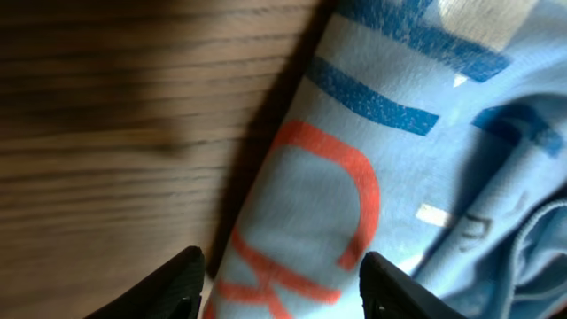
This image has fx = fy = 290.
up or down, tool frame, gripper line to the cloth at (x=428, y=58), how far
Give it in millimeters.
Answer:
62 mm up.
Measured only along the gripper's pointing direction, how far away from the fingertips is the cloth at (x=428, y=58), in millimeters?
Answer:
Around 20 mm.
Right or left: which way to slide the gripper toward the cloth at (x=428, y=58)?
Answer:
Right.
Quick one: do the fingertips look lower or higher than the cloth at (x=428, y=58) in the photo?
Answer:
Lower.
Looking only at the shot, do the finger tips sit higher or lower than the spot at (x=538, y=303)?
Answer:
Higher.
